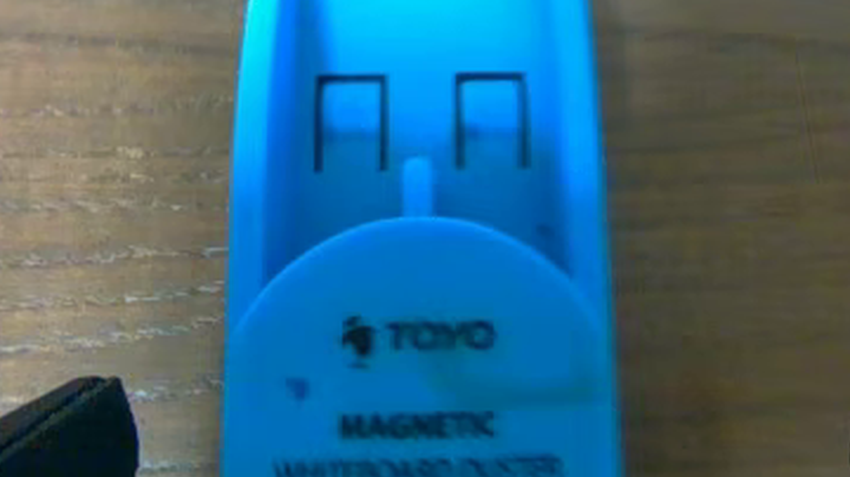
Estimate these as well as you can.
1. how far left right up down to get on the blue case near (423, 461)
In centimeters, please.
left: 0.8 centimetres, then down: 0.4 centimetres
